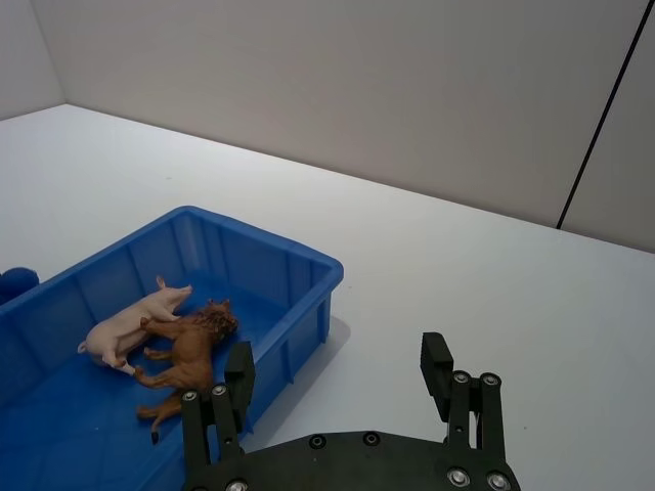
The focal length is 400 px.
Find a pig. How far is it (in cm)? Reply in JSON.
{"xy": [117, 335], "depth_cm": 30.1}
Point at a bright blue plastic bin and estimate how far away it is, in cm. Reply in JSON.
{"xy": [72, 432], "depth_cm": 27.1}
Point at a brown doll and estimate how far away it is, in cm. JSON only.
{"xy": [194, 332], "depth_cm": 31.6}
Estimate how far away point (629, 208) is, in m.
0.445
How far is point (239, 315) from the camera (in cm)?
36.2
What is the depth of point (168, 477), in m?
0.196
